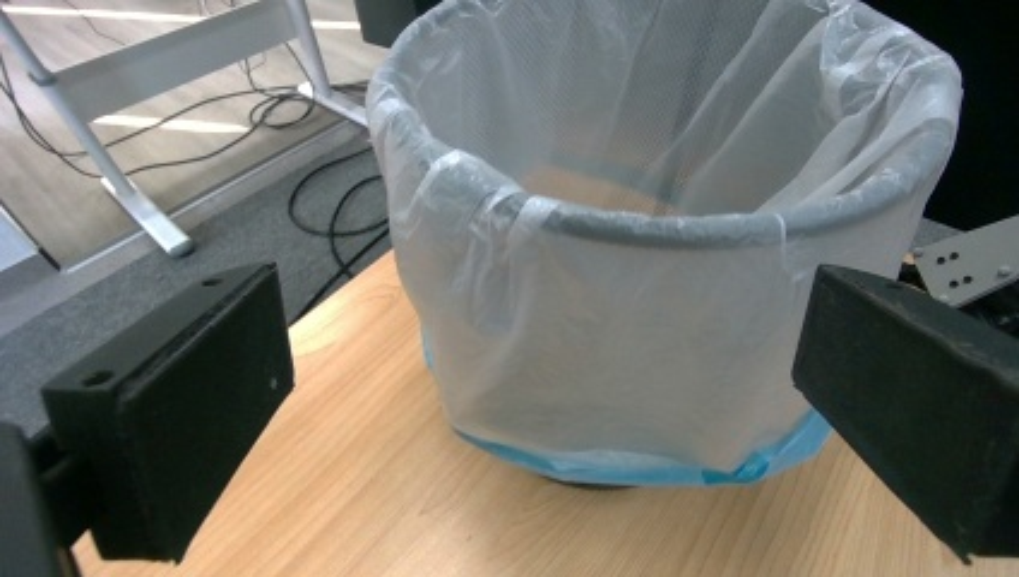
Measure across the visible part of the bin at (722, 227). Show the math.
Actual span ≈ 18.9 cm
Opposite edges: (392, 242), (912, 242)
Apparent span = 912 - 392 = 520 px
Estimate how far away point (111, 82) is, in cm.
144.7
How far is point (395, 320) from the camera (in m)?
0.48
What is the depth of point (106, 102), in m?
1.46
